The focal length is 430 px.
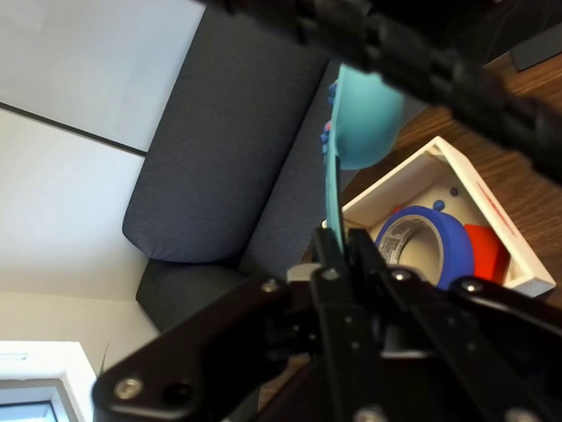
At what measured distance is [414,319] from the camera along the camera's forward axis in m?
0.103

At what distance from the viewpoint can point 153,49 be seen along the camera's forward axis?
1416mm

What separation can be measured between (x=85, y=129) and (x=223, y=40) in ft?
1.729

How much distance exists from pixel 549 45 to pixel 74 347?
1373 mm

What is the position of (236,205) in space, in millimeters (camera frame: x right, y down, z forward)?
(-151, -19, 1428)

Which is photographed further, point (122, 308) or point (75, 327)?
point (122, 308)

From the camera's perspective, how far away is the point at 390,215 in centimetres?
43.2

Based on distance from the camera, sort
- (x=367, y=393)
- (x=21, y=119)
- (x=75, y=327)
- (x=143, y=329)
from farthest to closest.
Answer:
(x=143, y=329) > (x=75, y=327) > (x=21, y=119) > (x=367, y=393)

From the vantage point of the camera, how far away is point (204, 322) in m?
0.103

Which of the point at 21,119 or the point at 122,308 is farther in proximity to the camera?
the point at 122,308

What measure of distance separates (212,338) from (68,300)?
1621mm

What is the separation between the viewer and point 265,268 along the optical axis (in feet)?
4.690

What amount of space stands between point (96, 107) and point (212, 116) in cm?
38.0

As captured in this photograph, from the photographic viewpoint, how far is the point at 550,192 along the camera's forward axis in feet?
1.143

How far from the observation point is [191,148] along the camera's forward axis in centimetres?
136.5

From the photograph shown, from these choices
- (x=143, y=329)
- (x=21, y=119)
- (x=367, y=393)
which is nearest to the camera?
(x=367, y=393)

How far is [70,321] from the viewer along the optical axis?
4.613 feet

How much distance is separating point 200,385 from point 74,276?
161.5 centimetres

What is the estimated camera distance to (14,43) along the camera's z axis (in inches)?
45.73

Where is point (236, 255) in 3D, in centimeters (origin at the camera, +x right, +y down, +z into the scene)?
(-16.0, 15.9, 151.5)

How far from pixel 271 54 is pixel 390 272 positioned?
4.339 ft

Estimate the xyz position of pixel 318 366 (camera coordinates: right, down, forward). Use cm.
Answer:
(0.8, 3.3, 9.1)

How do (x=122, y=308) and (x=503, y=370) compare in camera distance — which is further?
(x=122, y=308)
